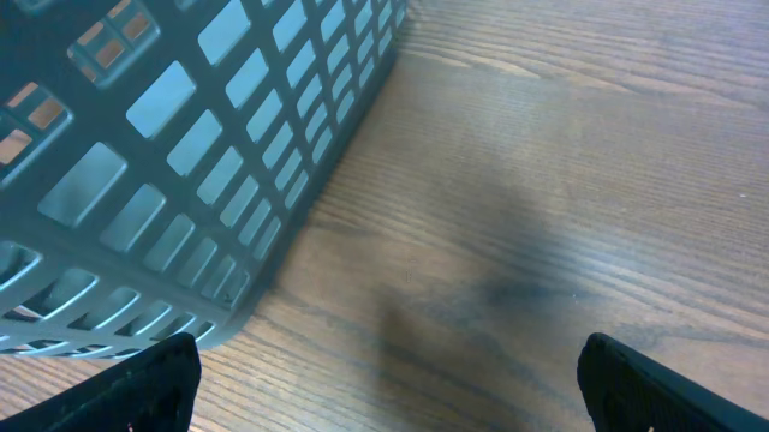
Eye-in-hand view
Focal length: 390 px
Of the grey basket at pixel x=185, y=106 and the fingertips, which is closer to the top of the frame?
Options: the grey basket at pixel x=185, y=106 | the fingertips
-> the grey basket at pixel x=185, y=106
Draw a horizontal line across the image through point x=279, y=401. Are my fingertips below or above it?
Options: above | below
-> above
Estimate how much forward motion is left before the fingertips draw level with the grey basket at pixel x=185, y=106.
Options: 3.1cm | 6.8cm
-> 6.8cm
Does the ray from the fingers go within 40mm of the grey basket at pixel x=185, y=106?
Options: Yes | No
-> No
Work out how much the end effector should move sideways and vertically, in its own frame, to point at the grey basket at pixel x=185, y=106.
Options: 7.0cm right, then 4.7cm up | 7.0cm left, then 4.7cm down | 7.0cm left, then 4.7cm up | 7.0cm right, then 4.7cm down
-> 7.0cm left, then 4.7cm up
